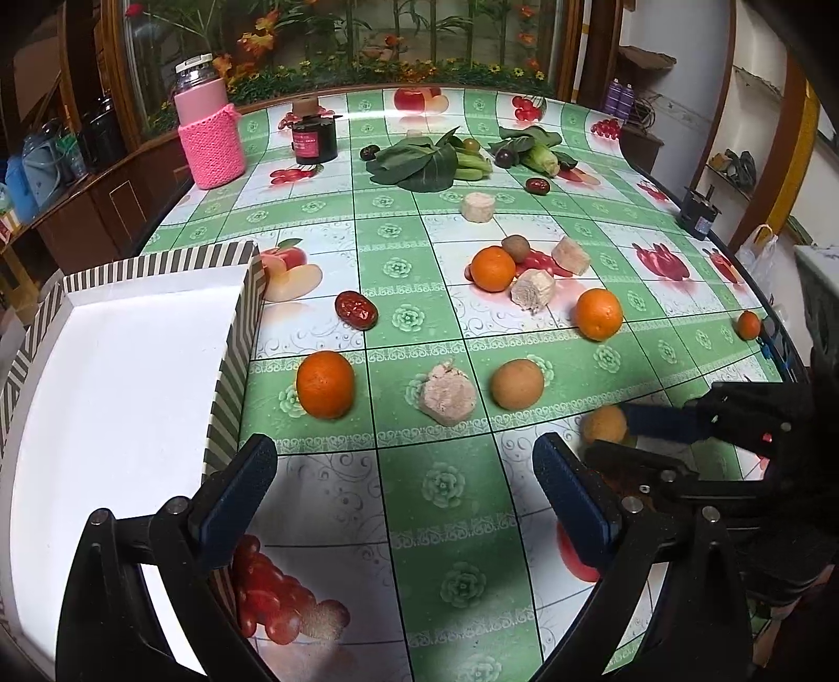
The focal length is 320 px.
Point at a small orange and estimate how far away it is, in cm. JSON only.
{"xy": [324, 375], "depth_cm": 14.1}
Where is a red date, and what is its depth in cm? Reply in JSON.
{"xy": [354, 309], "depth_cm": 18.6}
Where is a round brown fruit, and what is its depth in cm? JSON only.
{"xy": [517, 384], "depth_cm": 15.1}
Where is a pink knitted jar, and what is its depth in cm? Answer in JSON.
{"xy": [211, 140], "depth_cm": 28.1}
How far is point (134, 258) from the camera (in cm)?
18.1
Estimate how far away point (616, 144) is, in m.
0.46
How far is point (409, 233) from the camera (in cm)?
25.5
